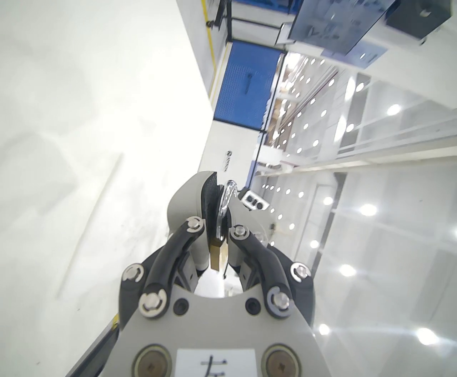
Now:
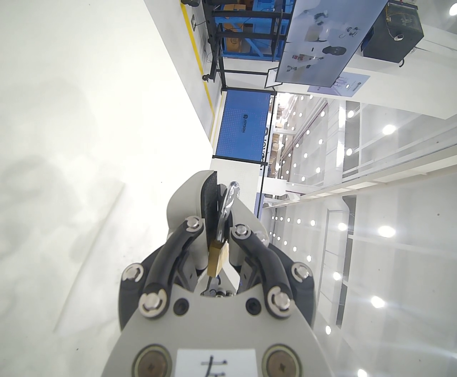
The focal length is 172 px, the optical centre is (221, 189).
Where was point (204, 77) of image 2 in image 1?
[208, 23]
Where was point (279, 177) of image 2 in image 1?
[275, 146]
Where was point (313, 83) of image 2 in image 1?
[328, 47]
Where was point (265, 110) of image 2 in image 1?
[272, 70]
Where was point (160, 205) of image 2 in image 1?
[157, 173]
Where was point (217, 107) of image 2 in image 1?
[220, 61]
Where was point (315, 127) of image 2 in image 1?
[320, 96]
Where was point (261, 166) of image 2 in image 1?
[259, 133]
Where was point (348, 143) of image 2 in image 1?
[351, 118]
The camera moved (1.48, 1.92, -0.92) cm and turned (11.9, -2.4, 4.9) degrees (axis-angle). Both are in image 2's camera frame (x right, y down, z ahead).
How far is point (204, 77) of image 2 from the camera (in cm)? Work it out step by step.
Same point in image 1: (208, 23)
Lens distortion: too large to triangulate
Depth ~ 232.9 cm
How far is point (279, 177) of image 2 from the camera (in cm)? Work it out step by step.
Same point in image 1: (275, 146)
Lens distortion: small
Corrected for the turn = (275, 146) rotated by (-11.9, 2.4, -4.9) degrees = (279, 178)
Shift in y = 178 - 177 = 1 px, too small to triangulate
Depth ~ 668.7 cm
